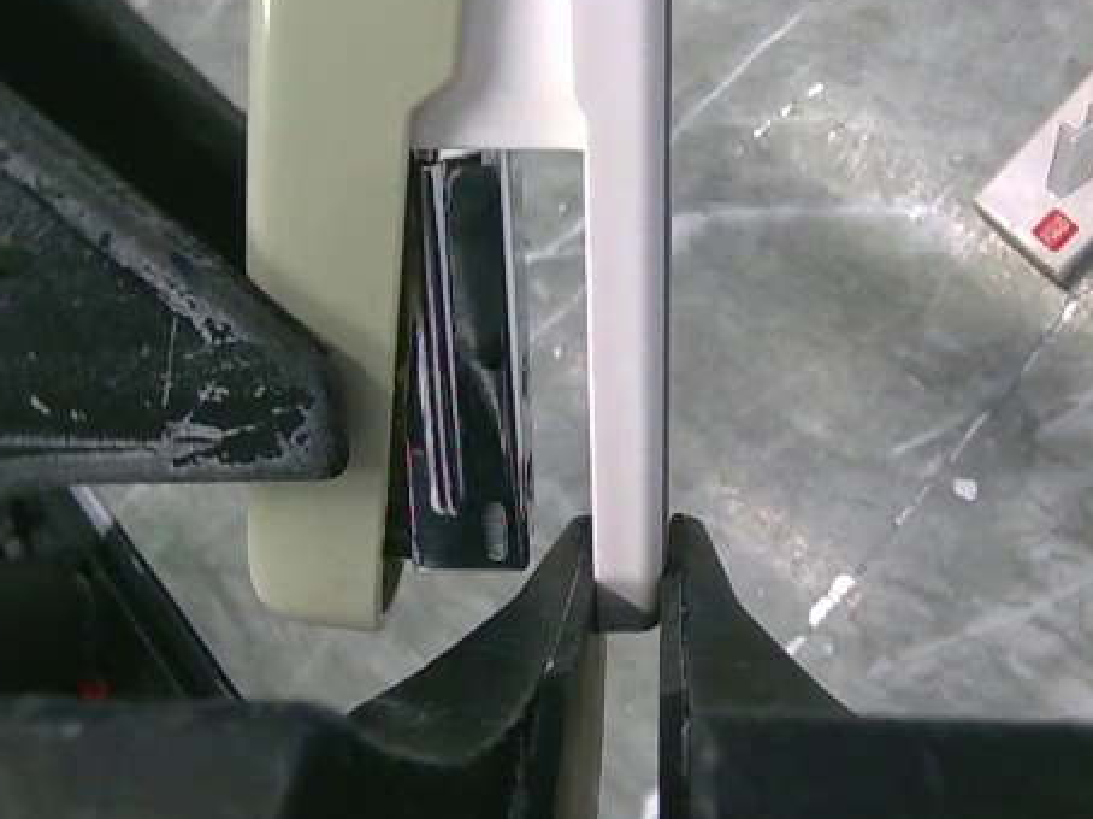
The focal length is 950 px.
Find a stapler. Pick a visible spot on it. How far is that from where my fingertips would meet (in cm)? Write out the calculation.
Where the fingertips would meet: at (638, 541), depth ≈ 14.9 cm
Stapler: at (465, 6), depth ≈ 9.3 cm
Ahead = object depth - fingertip depth = 9.3 - 14.9 = -5.6 cm
Right of the fingertips ≈ -1.5 cm
Down from the fingertips ≈ -6.0 cm
Straight-line distance = √(ahead² + right² + down²) = √((-5.6)² + (-1.5)² + (-6.0)²) = 8.3 cm
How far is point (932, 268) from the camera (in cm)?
26.9
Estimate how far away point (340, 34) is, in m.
0.09
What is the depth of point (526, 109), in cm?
9.6
